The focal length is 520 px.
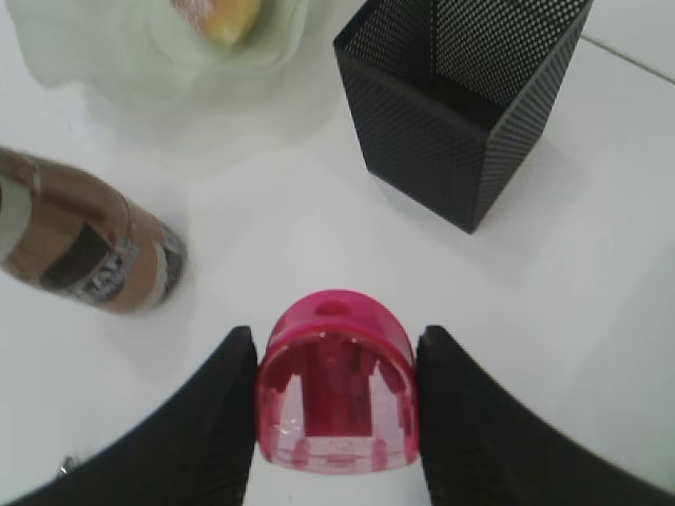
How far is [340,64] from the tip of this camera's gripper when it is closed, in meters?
0.130

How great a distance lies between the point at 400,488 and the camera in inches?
9.64

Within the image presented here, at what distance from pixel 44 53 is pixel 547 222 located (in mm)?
300

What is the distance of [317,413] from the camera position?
103 millimetres

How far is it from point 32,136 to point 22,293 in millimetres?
109

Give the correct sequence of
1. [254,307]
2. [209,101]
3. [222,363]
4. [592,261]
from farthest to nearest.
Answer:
[209,101] → [254,307] → [592,261] → [222,363]

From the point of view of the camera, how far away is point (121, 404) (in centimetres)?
28.4

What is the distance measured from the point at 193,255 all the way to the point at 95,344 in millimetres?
74

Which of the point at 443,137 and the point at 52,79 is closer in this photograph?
the point at 443,137

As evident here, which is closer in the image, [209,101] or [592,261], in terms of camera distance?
[592,261]

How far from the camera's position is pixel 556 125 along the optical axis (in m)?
0.288

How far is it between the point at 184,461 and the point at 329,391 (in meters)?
0.040

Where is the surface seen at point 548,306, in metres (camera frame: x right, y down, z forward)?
(0.103, 0.036, 0.258)

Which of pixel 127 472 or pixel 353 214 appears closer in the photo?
pixel 127 472

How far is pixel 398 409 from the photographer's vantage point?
104mm

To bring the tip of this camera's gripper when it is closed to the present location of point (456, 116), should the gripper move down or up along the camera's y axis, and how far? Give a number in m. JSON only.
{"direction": "up", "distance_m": 0.067}

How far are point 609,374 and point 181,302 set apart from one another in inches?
8.80

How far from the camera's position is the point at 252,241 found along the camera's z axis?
30.0 centimetres

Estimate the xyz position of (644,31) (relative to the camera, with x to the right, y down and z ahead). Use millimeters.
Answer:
(173, -115, 296)

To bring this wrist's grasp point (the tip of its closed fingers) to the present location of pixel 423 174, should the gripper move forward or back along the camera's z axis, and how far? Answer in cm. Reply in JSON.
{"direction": "forward", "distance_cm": 12.6}

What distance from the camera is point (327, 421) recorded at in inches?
4.07

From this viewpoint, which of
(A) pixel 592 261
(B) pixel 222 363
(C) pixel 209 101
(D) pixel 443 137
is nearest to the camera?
(B) pixel 222 363

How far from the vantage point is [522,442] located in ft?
0.240

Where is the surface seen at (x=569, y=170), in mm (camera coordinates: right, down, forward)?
(122, -34, 278)

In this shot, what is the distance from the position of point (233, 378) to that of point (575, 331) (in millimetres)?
210

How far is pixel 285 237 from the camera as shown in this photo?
0.297 metres

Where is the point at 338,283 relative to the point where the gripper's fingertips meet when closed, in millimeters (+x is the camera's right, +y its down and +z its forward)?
(0, 2, 161)
